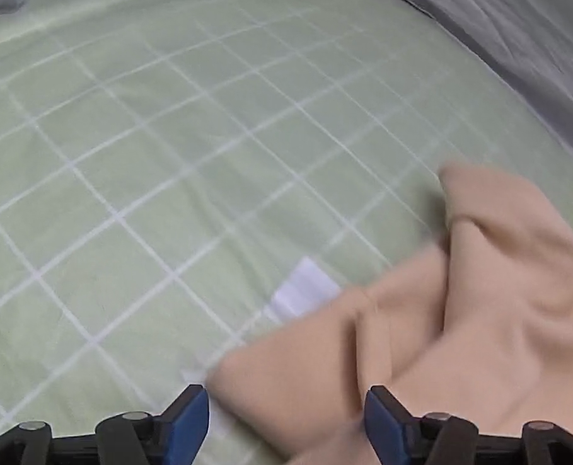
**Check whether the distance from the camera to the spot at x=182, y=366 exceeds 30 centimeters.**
No.

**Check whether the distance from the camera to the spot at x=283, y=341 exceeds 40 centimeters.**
No.

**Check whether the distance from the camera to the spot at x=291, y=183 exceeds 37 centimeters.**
No.

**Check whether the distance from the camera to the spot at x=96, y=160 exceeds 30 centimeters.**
No.

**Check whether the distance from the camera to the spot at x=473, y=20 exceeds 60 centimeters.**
No.

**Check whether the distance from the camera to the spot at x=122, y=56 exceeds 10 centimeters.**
Yes.

